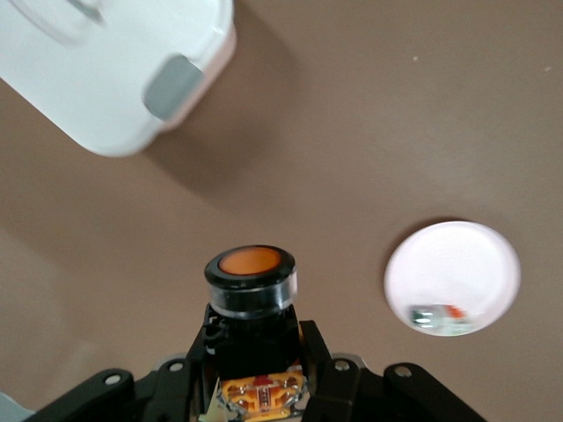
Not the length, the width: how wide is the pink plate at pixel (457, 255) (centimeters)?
Something like 20.3 cm.
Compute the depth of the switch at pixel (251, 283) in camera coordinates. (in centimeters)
Its depth is about 11.7 cm.
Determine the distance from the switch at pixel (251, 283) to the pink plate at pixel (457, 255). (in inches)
18.7 in or so.
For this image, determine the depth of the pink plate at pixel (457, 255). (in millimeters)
Around 504 mm.
